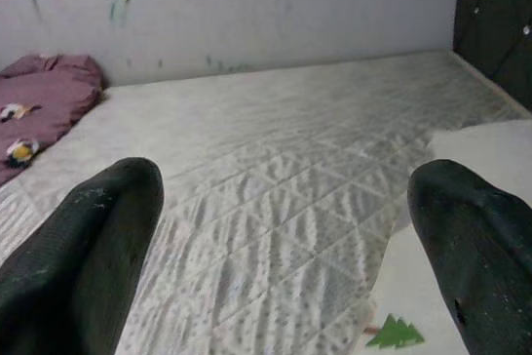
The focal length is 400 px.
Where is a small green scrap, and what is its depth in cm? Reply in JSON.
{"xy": [399, 335], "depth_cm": 35.1}
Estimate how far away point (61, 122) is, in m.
1.189
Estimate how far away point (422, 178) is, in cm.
9.4
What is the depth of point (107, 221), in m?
0.069
